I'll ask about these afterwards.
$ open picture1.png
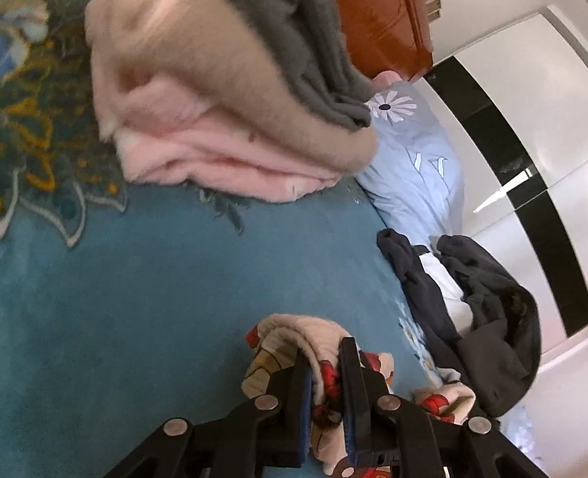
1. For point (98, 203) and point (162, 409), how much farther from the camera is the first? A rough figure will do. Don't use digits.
Three centimetres.
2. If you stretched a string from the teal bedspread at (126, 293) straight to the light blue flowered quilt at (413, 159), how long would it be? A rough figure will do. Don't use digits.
Ninety-five centimetres.
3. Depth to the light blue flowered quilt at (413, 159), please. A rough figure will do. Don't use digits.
Eighty-nine centimetres.
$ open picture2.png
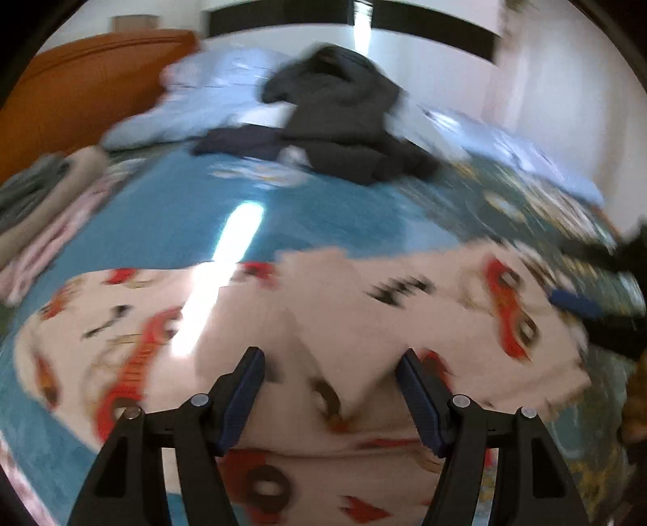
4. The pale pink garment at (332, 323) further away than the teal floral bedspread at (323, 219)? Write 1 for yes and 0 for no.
0
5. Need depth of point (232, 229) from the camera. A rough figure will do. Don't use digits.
Twenty-four centimetres.
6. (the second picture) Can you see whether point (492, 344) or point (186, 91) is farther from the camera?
Point (186, 91).
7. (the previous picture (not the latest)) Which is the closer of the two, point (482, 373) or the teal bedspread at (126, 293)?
The teal bedspread at (126, 293).
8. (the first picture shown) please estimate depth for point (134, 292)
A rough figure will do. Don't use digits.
Twelve centimetres.
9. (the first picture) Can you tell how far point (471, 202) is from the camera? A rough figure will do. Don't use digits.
One hundred fifty-nine centimetres.
